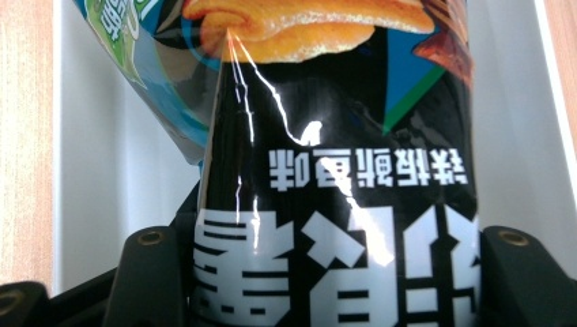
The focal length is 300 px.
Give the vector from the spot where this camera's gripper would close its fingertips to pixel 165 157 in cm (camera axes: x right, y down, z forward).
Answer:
(-7.6, -1.0, 4.9)

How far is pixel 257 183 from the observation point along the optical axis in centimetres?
6.0

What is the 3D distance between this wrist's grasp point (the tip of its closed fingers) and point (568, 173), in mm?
104

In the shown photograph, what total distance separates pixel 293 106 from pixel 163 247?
46 millimetres

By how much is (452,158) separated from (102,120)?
0.153 metres

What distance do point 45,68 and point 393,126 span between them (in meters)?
0.177

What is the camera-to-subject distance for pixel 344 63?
0.203 feet

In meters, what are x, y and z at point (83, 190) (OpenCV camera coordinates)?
(-0.092, 0.012, 0.132)

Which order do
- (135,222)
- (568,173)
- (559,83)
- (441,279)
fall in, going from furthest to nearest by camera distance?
(559,83) > (135,222) > (568,173) > (441,279)

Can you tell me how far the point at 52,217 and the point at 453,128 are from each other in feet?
0.573

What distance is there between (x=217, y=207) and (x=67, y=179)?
10.1 centimetres

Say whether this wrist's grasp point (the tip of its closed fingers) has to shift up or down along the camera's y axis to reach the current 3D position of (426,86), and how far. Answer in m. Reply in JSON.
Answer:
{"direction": "up", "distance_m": 0.023}

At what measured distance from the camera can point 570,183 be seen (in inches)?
4.64

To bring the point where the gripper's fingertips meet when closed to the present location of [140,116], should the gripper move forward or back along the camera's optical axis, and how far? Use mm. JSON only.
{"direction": "forward", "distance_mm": 47}

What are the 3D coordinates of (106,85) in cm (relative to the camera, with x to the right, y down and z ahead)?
(-9.2, -4.0, 14.9)

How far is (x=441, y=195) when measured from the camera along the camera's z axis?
6.1cm

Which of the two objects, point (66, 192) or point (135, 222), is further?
point (135, 222)

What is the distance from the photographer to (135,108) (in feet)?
0.522

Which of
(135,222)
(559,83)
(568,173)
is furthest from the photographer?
(559,83)

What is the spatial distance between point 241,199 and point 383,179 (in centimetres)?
2.9

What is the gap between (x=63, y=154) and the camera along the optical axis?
0.410 feet

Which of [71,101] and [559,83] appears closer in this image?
[71,101]

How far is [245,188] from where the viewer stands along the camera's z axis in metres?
0.060

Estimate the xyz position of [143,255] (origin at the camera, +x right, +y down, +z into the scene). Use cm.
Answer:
(-3.4, 2.1, 6.8)

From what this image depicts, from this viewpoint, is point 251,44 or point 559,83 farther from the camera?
point 559,83

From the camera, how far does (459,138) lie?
64 mm

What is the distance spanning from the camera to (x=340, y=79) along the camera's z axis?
0.061m
